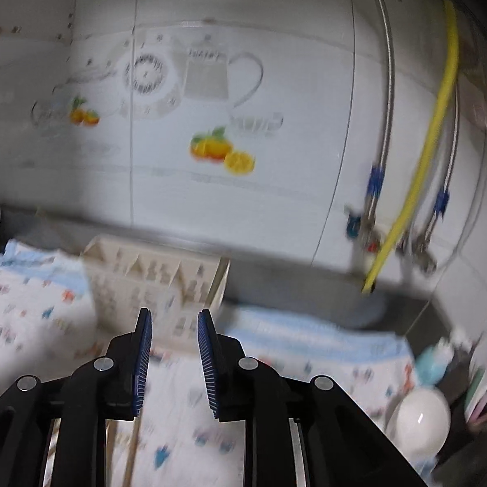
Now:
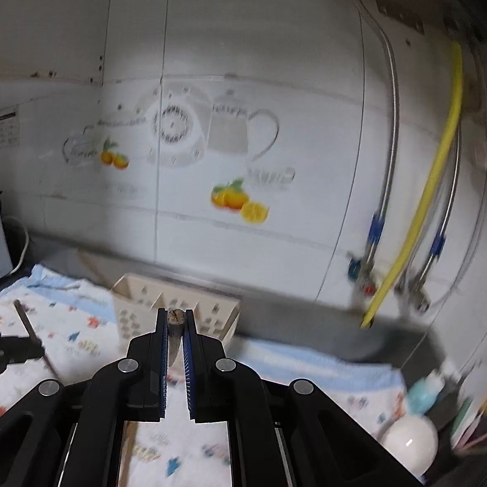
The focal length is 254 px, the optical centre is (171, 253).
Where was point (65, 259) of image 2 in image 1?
[39, 232]
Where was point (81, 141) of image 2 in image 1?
[49, 102]
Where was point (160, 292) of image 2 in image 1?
[136, 255]
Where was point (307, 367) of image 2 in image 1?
[304, 336]
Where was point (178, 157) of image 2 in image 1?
[152, 107]
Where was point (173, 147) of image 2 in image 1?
[147, 98]
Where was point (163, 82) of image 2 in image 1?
[135, 32]
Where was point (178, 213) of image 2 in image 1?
[154, 169]
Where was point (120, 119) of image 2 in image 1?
[90, 74]
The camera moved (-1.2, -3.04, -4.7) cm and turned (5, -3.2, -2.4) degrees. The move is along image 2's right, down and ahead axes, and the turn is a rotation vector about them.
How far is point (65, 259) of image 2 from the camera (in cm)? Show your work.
Match in image 1: (39, 232)
Lens distortion: too large to triangulate
Depth: about 58.6 cm
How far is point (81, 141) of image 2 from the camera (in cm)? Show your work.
Match in image 1: (49, 102)
Lens distortion: too large to triangulate
Depth: about 45.9 cm
